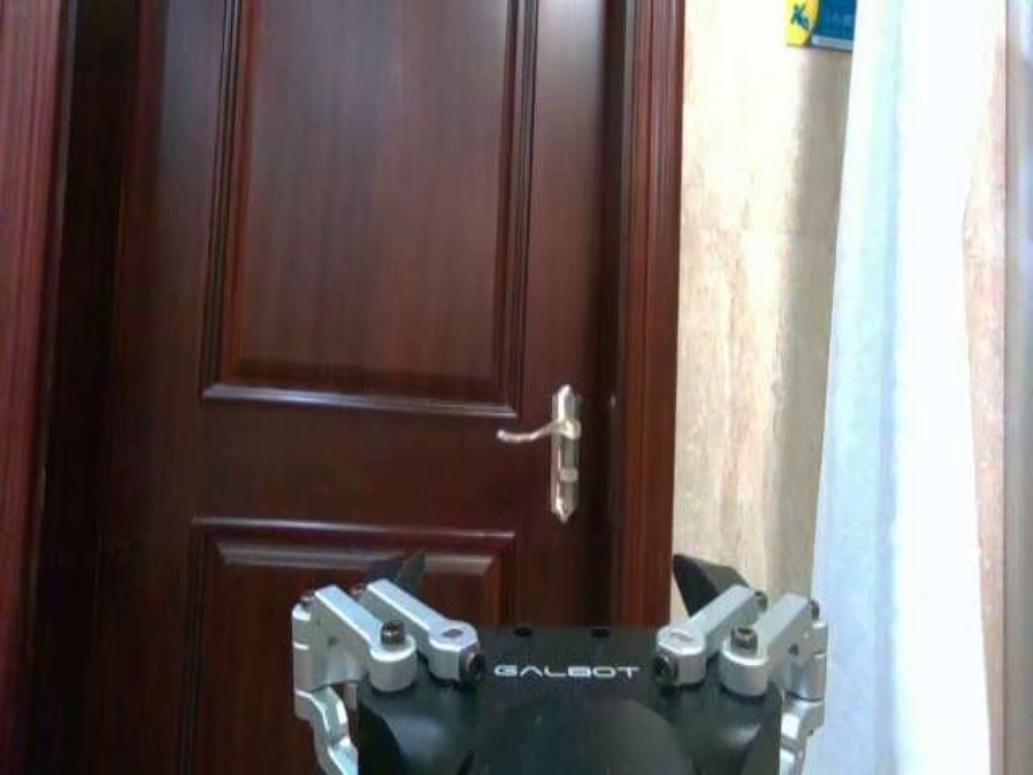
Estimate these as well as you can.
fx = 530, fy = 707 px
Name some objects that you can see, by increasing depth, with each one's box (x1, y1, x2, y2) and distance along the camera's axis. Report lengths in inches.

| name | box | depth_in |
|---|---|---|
| silver door handle | [496, 386, 581, 523] | 29.0 |
| dark red wooden door | [90, 0, 605, 773] | 29.7 |

